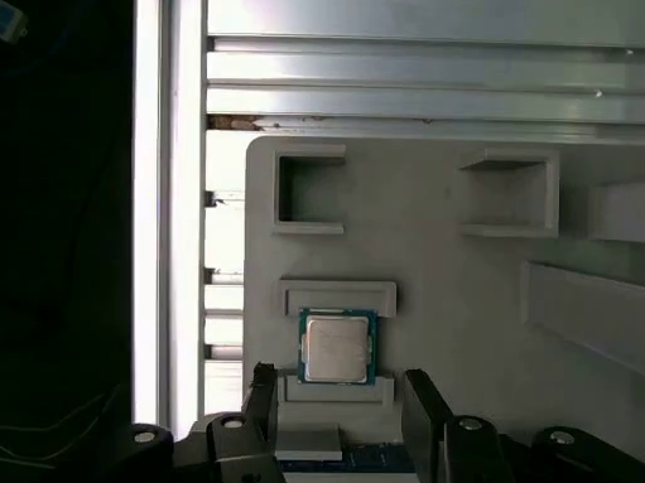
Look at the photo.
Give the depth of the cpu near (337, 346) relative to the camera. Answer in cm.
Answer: 24.3 cm
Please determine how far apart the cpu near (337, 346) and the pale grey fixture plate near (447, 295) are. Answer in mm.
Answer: 62 mm
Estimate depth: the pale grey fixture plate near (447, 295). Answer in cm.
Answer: 25.6 cm
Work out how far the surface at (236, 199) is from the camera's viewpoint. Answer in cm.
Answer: 25.9 cm
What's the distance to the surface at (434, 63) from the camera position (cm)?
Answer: 25.7 cm
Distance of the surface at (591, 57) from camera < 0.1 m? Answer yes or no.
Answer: no
